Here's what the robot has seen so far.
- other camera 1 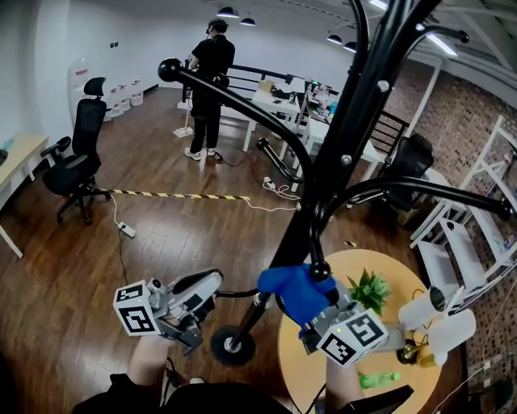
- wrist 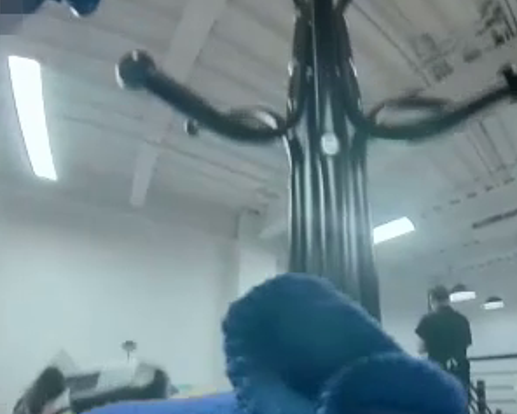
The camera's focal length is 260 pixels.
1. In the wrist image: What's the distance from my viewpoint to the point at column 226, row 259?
Roughly 12 ft from the viewpoint.
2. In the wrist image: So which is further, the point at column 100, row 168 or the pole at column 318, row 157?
The more distant is the point at column 100, row 168.
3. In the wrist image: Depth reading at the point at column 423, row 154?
Close to 8 ft.
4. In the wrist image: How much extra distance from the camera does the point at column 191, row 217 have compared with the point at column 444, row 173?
by 3 ft
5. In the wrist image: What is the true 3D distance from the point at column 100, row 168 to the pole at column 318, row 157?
approx 12 ft
